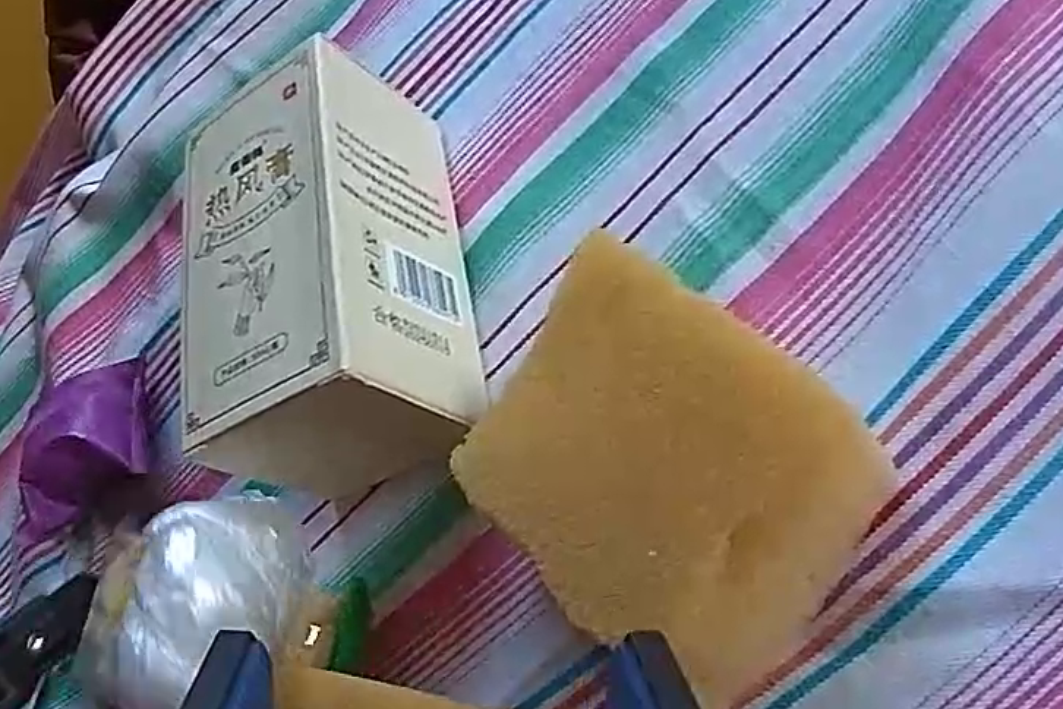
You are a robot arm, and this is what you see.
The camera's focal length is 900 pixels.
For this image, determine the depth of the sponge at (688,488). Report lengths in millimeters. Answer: 135 mm
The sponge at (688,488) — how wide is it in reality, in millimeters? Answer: 69 mm
